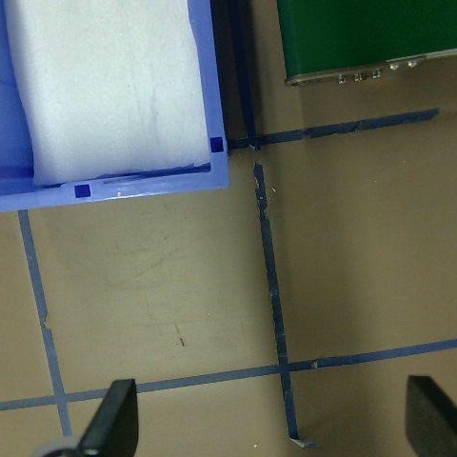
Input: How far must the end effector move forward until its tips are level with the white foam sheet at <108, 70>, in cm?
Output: 25.4 cm more.
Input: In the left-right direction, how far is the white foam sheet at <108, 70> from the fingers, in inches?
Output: About 5.0 in to the left, I think.
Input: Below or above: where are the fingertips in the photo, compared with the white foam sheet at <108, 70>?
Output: The fingertips appear below the white foam sheet at <108, 70> in the photo.
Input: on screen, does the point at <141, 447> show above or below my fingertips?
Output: In the 2D image, the point at <141, 447> is below the fingertips.
